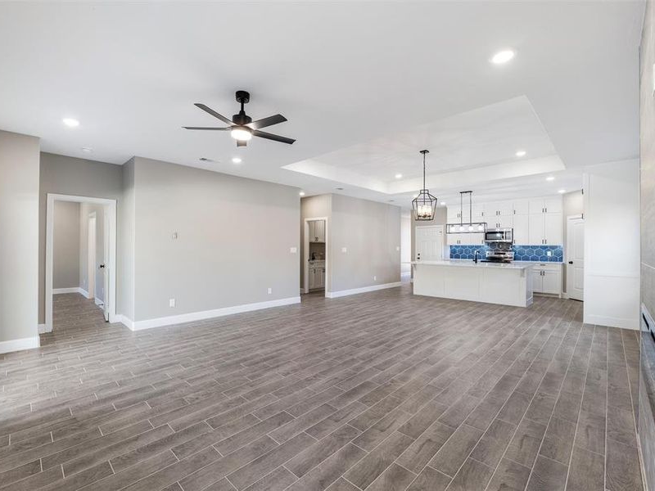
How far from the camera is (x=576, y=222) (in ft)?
25.9

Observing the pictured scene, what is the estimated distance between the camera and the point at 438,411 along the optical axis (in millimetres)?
2603

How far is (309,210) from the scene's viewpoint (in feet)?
29.1

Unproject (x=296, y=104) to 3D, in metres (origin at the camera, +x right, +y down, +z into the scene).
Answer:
(-0.32, -1.46, 3.18)

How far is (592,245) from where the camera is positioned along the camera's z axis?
536 centimetres

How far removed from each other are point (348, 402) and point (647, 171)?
8.57ft

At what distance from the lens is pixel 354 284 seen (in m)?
8.84

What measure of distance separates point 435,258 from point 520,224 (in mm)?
2826

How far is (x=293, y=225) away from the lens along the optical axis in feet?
24.3

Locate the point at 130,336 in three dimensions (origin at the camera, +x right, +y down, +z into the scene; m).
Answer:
(-2.99, 1.38, 4.62)

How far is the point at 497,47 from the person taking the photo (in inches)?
88.5

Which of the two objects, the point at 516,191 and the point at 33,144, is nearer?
the point at 33,144

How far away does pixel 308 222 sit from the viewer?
30.2 feet

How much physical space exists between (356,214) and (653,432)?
7.71 meters

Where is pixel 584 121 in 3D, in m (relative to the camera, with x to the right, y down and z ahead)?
(2.87, -1.39, 3.53)

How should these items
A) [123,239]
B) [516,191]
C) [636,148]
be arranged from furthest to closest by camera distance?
[516,191] > [123,239] > [636,148]

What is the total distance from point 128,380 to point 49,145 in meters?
3.69

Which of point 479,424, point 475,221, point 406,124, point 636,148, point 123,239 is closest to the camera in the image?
point 479,424

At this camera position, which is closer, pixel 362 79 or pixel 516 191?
pixel 362 79

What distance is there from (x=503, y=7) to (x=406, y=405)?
2.94 metres

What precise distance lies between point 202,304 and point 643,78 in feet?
20.0

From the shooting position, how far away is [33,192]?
4020 millimetres

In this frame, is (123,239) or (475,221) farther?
(475,221)
